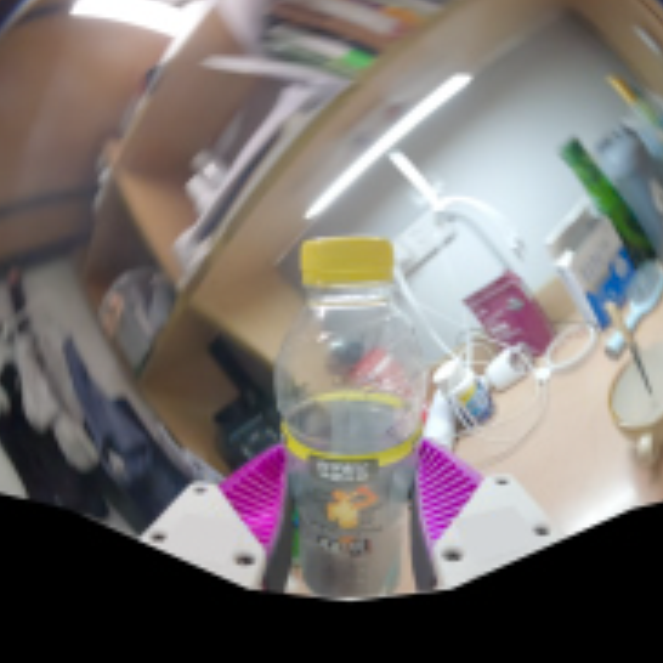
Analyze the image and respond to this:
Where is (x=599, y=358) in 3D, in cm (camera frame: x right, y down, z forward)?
(36.9, 4.6, 32.2)

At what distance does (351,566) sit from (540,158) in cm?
75.8

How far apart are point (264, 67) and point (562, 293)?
0.639m

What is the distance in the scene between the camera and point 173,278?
0.490 meters

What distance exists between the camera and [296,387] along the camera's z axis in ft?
0.322

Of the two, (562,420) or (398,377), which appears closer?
(398,377)

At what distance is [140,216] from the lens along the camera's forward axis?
49.3 cm

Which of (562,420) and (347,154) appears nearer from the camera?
(562,420)

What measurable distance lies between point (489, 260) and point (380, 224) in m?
0.265

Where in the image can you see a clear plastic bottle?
(347, 398)

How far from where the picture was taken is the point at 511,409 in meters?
0.423

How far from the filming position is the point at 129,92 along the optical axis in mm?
474

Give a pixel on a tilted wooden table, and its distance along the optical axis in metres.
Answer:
[544,398], 0.373 metres

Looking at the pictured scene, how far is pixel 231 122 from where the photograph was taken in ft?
2.065

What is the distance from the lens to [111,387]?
685 mm

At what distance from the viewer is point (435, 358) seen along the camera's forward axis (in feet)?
2.383

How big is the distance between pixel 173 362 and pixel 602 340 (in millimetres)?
913

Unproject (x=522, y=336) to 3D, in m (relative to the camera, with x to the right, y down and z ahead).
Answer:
(0.323, 0.014, 0.471)

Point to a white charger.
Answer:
(497, 380)

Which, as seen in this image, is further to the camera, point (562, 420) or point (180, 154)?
point (180, 154)
